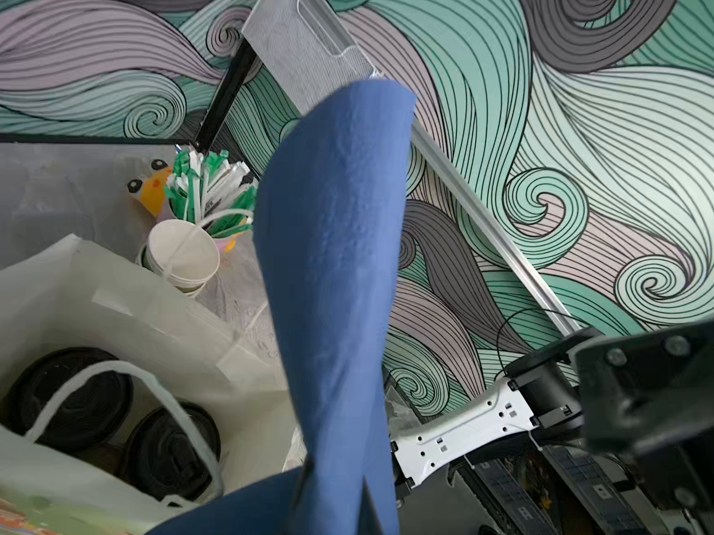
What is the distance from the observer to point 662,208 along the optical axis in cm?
54.0

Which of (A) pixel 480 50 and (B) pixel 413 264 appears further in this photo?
(B) pixel 413 264

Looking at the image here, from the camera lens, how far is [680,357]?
141mm

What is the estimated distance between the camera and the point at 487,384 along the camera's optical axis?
73.5 cm

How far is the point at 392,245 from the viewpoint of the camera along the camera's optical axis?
0.270 feet

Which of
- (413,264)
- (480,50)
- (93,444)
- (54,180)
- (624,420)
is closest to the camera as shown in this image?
(624,420)

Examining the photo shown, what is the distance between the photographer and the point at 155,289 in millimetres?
227

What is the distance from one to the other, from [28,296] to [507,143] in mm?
675

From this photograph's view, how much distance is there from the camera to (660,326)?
1.926 ft

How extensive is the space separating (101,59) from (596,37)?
81.0cm

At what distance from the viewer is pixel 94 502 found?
0.153 meters

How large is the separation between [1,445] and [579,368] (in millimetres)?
286

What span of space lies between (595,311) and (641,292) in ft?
0.225

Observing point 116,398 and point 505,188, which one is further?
point 505,188

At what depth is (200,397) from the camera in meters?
0.303

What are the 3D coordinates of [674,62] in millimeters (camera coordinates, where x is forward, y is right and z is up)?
(491, 444, 271)

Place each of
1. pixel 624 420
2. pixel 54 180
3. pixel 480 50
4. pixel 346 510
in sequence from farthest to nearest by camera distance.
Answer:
pixel 480 50 > pixel 54 180 > pixel 624 420 > pixel 346 510

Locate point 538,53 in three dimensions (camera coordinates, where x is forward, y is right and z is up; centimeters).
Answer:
(54.0, 29.1, 32.5)

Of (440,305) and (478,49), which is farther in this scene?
(440,305)

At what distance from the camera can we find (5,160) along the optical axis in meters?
0.425

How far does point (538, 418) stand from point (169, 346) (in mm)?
462

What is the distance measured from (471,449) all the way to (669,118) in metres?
0.538

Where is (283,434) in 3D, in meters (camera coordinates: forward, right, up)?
(0.253, -0.063, -0.133)
